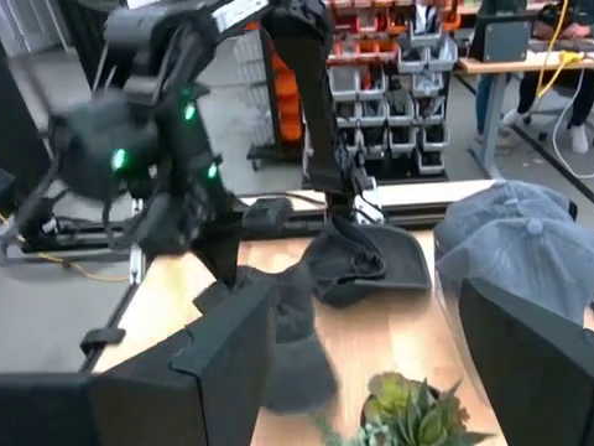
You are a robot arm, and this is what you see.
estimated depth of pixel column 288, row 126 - 113.1 inches
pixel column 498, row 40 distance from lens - 81.6 inches
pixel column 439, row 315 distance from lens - 23.0 inches
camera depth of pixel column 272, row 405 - 18.5 inches
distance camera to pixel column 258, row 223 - 15.0 inches
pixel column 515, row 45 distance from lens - 82.2 inches
